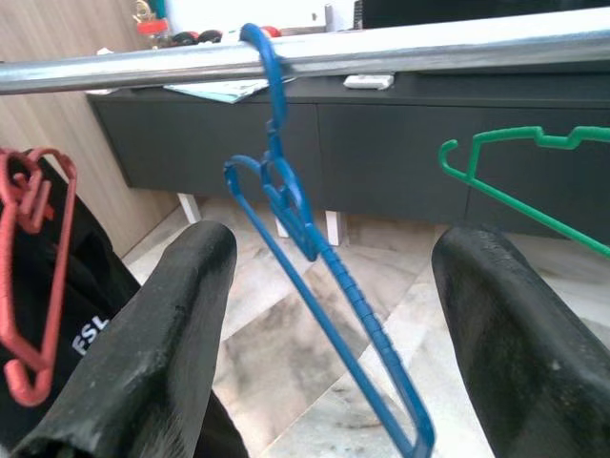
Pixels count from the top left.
Kindly provide the distance between pixel x=513, y=330 and pixel x=285, y=427. Answer in a sentence. Taking depth into account, pixel x=513, y=330 and pixel x=285, y=427 are 89.1 cm apart.
Which sits in front relative to the camera, pixel x=217, y=340 or pixel x=418, y=289? Answer in a sentence. Of pixel x=217, y=340 and pixel x=418, y=289, the one in front from the camera's view is pixel x=217, y=340.
Kindly provide the distance between pixel x=530, y=52 and pixel x=213, y=109. Answer in a sentence. A string stretched from pixel x=530, y=52 to pixel x=213, y=109 would measure 94.4 cm.
Checking: how far is pixel x=530, y=52 from my camera right now? Answer in a sentence. Pixel x=530, y=52 sits 14.6 cm from the camera.
